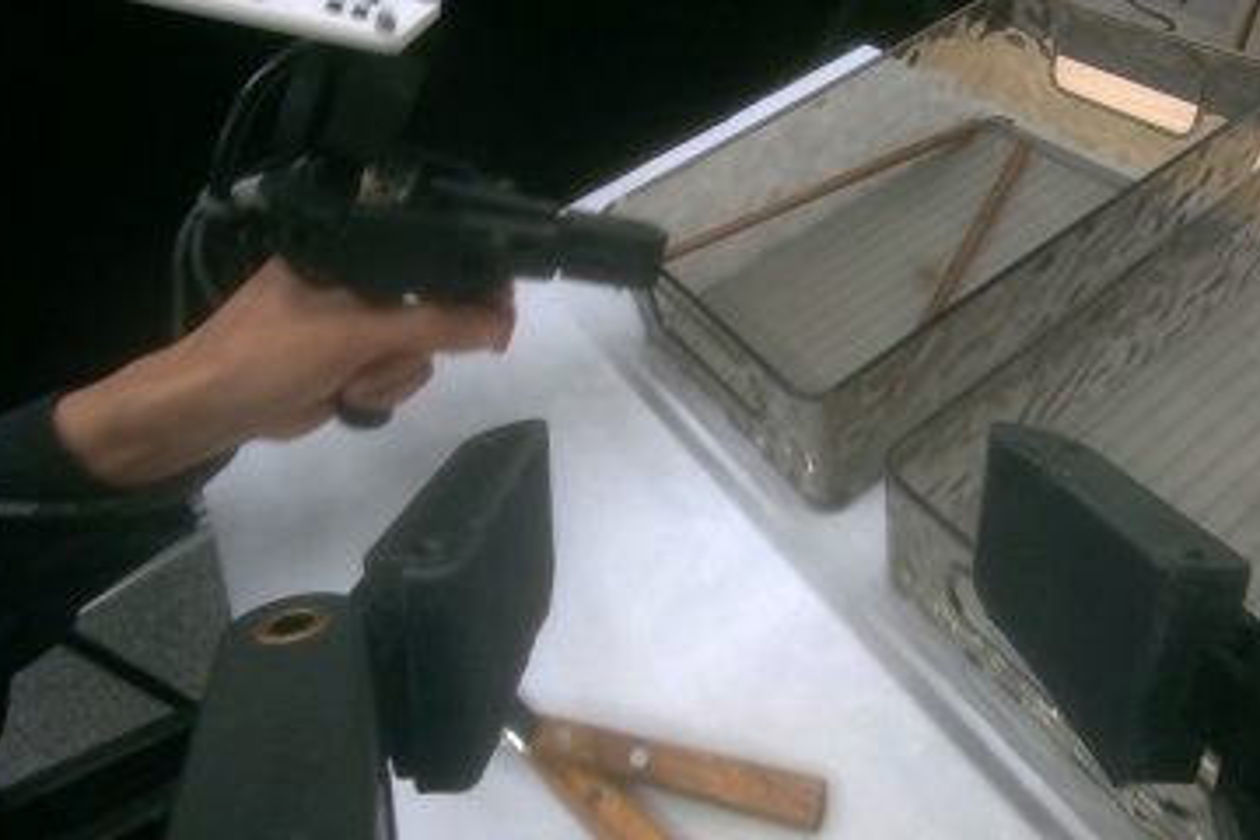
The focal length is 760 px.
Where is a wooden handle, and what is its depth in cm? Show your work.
Location: (782, 796)
Endpoints: (539, 735), (824, 806)
Apparent size = sqrt((824 - 539)**2 + (806 - 735)**2) = 294 px
True size ~ 9.7 cm
Depth = focal length * true size / apparent size = 760 * 9.7 / 294 = 25.1 cm
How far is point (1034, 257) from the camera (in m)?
0.276
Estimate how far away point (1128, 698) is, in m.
0.070
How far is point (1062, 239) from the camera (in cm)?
27.9
